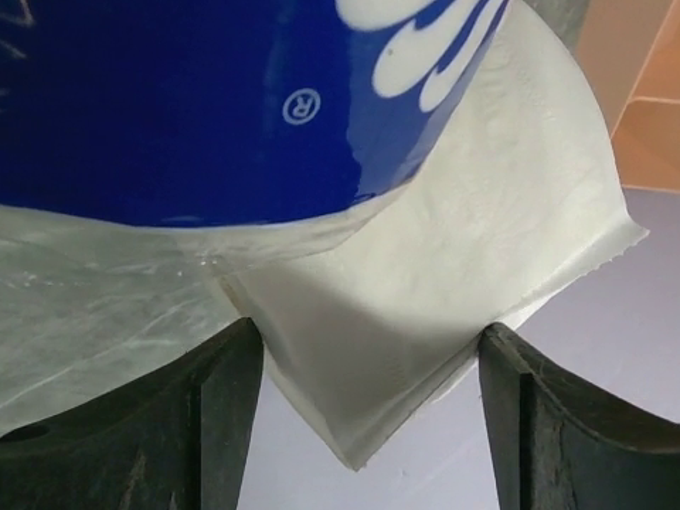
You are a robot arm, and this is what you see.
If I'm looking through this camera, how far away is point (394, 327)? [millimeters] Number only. 131
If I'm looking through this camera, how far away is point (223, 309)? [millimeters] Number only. 269
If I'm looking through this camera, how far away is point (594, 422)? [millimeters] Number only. 74
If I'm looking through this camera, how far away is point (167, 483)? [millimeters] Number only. 79
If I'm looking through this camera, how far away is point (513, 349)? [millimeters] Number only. 114
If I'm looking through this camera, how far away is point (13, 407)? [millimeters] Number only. 226
